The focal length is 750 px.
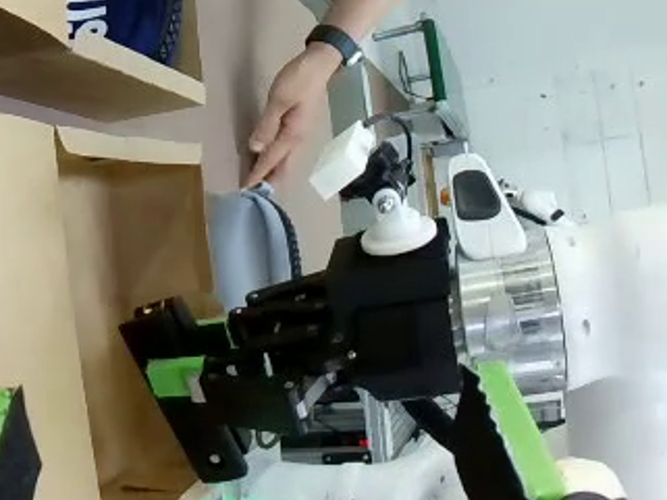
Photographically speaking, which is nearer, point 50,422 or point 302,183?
point 50,422

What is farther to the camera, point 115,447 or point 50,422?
point 115,447

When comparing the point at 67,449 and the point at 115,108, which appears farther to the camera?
the point at 115,108

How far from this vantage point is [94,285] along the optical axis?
53.6 cm

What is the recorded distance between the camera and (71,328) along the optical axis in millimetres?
359

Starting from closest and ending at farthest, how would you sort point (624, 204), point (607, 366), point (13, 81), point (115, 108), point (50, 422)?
point (50, 422), point (607, 366), point (13, 81), point (115, 108), point (624, 204)

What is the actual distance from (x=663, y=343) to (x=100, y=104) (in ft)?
1.314

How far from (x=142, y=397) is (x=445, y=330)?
0.301 metres

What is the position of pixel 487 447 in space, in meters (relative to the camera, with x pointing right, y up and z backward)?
(0.028, -0.035, -0.131)

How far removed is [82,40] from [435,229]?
0.216 metres

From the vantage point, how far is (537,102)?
3.517 m

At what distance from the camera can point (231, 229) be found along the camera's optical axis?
686 mm

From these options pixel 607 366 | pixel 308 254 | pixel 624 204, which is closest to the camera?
pixel 607 366

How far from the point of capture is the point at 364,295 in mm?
387

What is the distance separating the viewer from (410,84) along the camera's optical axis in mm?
2432

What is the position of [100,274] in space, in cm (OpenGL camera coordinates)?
(-17.3, -2.0, -54.5)

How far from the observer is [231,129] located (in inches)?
31.94

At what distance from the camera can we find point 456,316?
380 mm

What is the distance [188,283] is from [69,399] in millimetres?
214

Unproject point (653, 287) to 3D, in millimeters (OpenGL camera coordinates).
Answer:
(163, -20, -359)

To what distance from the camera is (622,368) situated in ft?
1.236

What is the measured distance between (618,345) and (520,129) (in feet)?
10.890

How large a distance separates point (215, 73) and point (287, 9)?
1.070 feet
